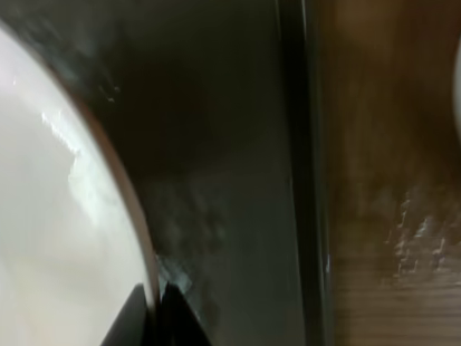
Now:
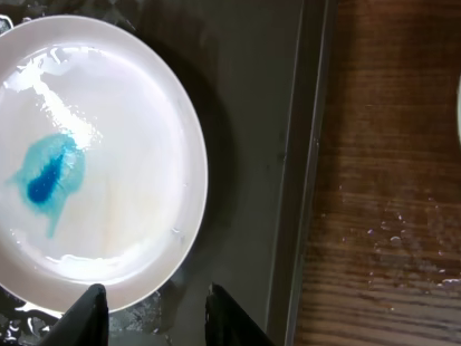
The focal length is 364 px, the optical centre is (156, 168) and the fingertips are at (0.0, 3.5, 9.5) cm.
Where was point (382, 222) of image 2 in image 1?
[401, 224]
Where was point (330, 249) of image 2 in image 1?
[354, 258]
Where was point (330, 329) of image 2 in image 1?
[368, 332]
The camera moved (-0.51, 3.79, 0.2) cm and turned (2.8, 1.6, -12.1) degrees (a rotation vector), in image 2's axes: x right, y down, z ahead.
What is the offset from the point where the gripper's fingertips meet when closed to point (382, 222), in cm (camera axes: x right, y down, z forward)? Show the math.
Same point in image 1: (401, 224)
Lens distortion: small
Corrected for the turn = (401, 224) rotated by (-2.8, -1.6, 12.1) degrees = (371, 290)
Shift in y = 290 - 222 = 68 px
Pixels from centre = 290 - 168 = 122 px
Depth = (focal length × move down - pixels from centre × move ahead) / shift = (364 × 3.79 - 122 × 0.2) / 68 = (1379.56 - 24.4) / 68 = 1355.16 / 68 = 19.9 cm
Right of the camera ≈ 12.5 cm
Down from the camera ≈ 3.0 cm
From the fingertips = (right, down, depth) - fingertips = (12.5, 3.0, 19.9) - (0.0, 3.5, 9.5) = (12.5, -0.5, 10.4) cm
Is that point where the fingertips would close? no
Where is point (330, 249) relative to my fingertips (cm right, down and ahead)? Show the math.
Same point in image 1: (354, 258)
Lens distortion: small
Corrected for the turn = (354, 258) rotated by (-2.8, -1.6, 12.1) degrees = (319, 314)
Shift in y = 314 - 249 = 65 px
Pixels from centre = 314 - 168 = 146 px
Depth = (focal length × move down - pixels from centre × move ahead) / shift = (364 × 3.79 - 146 × 0.2) / 65 = (1379.56 - 29.2) / 65 = 1350.36 / 65 = 20.8 cm
Right of the camera ≈ 10.1 cm
Down from the camera ≈ 4.7 cm
From the fingertips = (right, down, depth) - fingertips = (10.1, 4.7, 20.8) - (0.0, 3.5, 9.5) = (10.1, 1.2, 11.3) cm
Is that point where the fingertips would close? no
